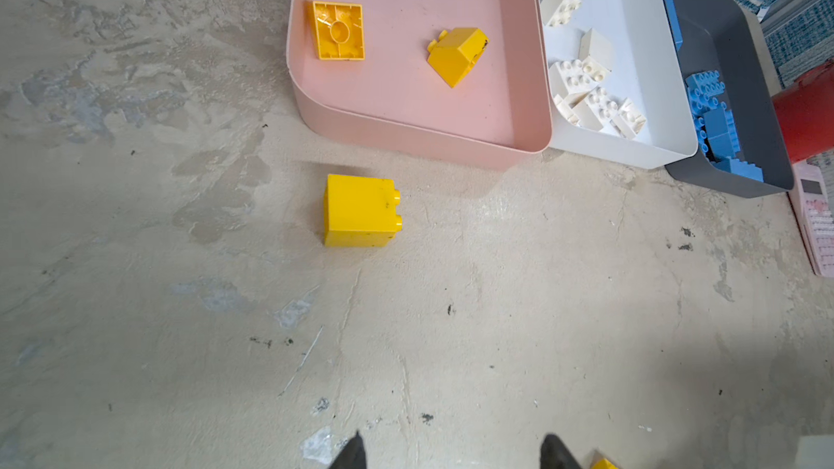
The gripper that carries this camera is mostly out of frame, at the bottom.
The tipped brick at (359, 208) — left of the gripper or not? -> Yes
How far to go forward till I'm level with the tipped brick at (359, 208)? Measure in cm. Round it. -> About 13cm
